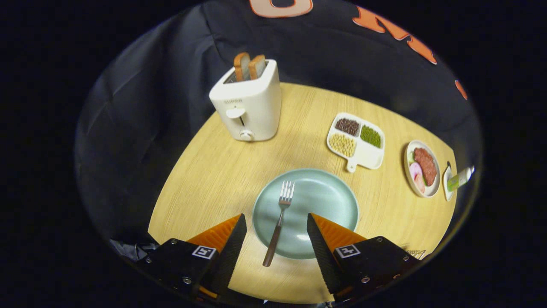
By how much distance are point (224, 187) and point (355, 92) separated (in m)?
0.64

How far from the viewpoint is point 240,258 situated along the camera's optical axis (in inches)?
8.29

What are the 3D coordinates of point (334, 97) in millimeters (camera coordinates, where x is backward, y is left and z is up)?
(-423, -201, 249)

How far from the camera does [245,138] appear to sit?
0.31 meters

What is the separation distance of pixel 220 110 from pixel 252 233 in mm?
277

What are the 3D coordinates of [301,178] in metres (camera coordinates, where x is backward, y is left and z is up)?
(-0.273, -0.048, -0.044)

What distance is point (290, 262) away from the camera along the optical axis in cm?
20.7

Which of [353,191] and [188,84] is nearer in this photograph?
[353,191]

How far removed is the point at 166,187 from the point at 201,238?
0.32 metres

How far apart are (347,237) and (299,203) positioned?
0.570ft

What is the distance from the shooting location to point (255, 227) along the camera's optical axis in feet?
0.71

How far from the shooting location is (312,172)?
0.27m

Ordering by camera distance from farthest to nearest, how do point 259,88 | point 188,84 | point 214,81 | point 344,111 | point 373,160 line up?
point 214,81
point 188,84
point 344,111
point 373,160
point 259,88

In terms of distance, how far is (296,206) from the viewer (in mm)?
254

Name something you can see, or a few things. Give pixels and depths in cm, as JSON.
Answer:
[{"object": "pale green plate", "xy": [329, 201], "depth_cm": 25.2}, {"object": "fork", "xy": [280, 216], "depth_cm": 24.3}, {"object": "white toaster", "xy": [247, 102], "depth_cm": 21.3}, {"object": "wooden table", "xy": [222, 171], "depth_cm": 30.8}]

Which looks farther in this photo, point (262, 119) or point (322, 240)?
point (262, 119)

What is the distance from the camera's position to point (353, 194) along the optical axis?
0.23m

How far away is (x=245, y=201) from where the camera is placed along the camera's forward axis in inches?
10.65
